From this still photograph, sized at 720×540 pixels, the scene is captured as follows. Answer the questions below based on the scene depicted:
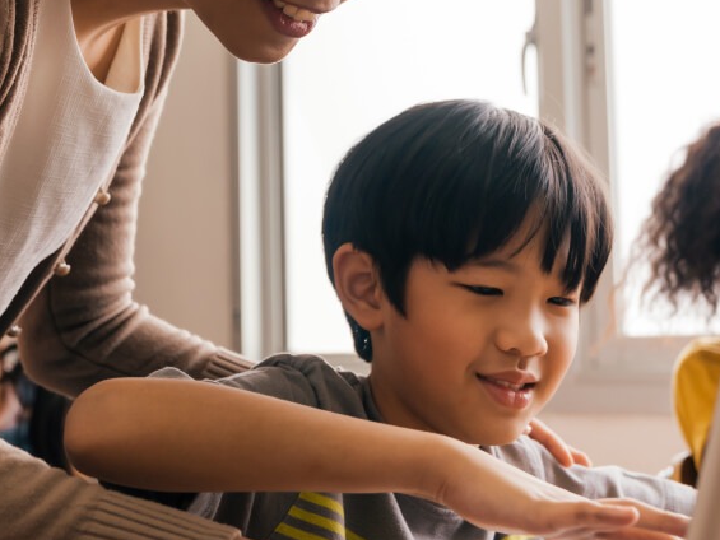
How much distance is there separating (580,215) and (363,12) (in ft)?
6.20

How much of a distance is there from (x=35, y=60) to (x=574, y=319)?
460 mm

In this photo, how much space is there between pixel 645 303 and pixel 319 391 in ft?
3.37

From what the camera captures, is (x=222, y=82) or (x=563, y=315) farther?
(x=222, y=82)

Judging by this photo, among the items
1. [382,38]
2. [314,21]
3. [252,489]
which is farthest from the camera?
[382,38]

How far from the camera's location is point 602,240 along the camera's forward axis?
1096 mm

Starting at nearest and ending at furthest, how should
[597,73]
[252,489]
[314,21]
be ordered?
[252,489] → [314,21] → [597,73]

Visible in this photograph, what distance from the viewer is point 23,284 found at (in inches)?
42.5

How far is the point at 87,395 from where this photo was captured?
0.84 meters

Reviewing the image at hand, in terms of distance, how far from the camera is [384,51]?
2.81 m

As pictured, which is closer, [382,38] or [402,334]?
[402,334]

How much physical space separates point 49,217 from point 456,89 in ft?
5.70

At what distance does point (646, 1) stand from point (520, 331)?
1410 mm

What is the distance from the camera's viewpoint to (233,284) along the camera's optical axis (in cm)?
299

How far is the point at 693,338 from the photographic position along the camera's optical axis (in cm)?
208

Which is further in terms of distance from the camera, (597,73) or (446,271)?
(597,73)

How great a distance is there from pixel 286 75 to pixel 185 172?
1.08 ft

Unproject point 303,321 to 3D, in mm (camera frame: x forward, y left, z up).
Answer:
(3004, 127, -117)

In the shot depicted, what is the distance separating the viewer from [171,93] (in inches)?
123

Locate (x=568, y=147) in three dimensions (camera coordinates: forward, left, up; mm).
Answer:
(1123, -173, 102)

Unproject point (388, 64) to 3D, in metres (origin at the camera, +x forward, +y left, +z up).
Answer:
(2.80, -0.06, 0.43)

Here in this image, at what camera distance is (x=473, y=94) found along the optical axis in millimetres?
2563

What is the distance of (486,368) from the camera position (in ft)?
3.33
